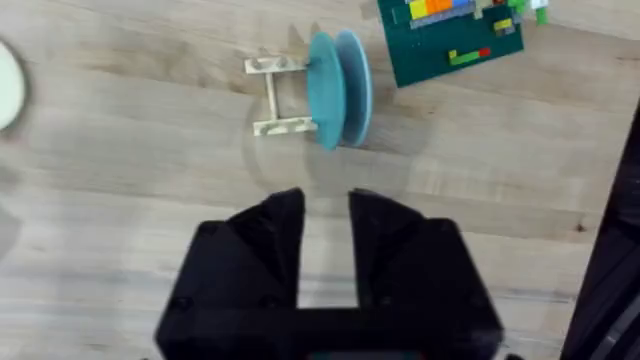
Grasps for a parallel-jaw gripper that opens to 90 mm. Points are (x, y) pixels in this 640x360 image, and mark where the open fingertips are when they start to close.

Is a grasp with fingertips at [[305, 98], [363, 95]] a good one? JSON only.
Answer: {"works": true}

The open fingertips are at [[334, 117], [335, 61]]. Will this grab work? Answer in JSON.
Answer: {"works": false, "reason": "too_narrow"}

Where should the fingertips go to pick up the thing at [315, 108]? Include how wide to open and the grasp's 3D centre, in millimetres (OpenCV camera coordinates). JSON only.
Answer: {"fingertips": [[306, 96], [363, 88]], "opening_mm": 54, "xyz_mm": [10, -76, 337]}

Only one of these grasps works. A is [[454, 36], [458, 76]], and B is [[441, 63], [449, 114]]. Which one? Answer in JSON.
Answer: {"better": "A", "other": "finger_hits_object"}

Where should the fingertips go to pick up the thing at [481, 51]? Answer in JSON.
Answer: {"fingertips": [[467, 41], [468, 71]]}

